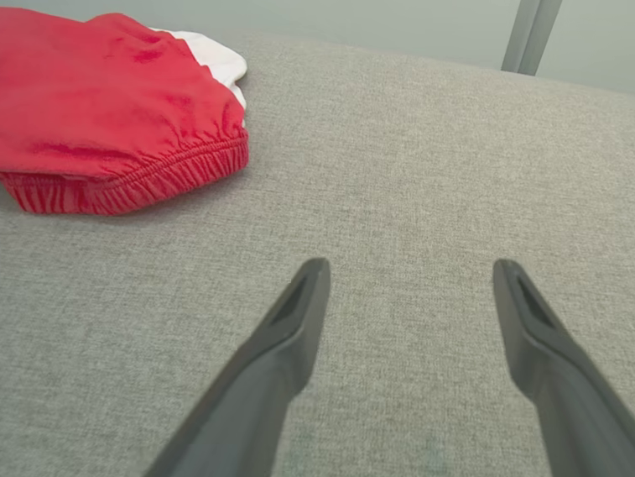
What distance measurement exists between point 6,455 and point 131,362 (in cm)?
4.6

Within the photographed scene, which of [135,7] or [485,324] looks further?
[135,7]

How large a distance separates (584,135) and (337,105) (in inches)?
7.44

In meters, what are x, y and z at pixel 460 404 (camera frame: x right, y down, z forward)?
(0.055, 0.065, 0.150)

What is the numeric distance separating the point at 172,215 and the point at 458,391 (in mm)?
157

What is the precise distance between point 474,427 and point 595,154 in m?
0.225

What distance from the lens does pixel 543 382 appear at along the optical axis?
6.7 cm

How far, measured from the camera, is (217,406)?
6.9 cm

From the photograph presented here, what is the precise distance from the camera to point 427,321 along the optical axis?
173 millimetres

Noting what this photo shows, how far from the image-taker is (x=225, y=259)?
197 millimetres

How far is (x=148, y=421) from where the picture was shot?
15.4cm

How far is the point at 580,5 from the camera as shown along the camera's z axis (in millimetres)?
601

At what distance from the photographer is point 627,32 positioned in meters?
0.606

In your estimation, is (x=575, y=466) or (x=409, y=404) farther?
(x=409, y=404)

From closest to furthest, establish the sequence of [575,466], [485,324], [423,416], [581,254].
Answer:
[575,466] → [423,416] → [485,324] → [581,254]

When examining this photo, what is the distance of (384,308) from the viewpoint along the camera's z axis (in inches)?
6.99

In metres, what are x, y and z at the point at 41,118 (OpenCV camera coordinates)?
(-0.121, -0.053, 0.204)

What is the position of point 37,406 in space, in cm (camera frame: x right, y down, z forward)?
(-9.8, 5.9, 15.9)

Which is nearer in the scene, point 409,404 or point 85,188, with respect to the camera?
point 409,404

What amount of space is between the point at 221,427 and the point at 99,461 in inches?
4.26

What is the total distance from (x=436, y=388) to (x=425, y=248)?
0.071 m

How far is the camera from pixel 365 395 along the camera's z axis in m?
0.155

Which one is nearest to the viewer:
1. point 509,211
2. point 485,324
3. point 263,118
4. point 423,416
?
point 423,416
